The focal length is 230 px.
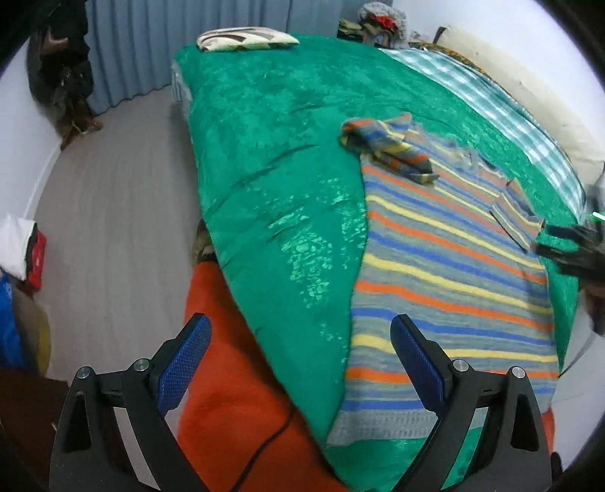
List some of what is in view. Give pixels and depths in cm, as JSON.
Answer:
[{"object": "cover", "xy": [272, 158], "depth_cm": 27.3}]

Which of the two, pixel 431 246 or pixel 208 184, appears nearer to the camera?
pixel 431 246

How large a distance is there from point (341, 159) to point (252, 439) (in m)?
0.349

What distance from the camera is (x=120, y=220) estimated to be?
730 mm

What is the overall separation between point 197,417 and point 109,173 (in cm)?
122.7

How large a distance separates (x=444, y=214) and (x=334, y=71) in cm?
55.5

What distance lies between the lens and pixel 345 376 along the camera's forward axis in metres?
0.156

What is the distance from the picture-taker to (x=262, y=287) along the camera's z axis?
0.201m

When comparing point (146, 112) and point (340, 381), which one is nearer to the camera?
point (340, 381)

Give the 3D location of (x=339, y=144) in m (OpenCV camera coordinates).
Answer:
(0.059, -0.153, 0.311)

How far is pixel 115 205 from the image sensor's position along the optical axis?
761mm

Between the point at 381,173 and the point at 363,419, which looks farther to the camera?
the point at 381,173

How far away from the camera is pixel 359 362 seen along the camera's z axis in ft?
0.522

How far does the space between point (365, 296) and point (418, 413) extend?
0.113m

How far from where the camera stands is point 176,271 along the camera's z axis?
2.188 feet

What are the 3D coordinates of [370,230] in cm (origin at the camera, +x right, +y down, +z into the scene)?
(7.1, -2.0, 22.7)

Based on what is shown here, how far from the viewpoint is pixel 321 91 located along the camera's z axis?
42.5cm

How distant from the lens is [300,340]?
17.6 centimetres
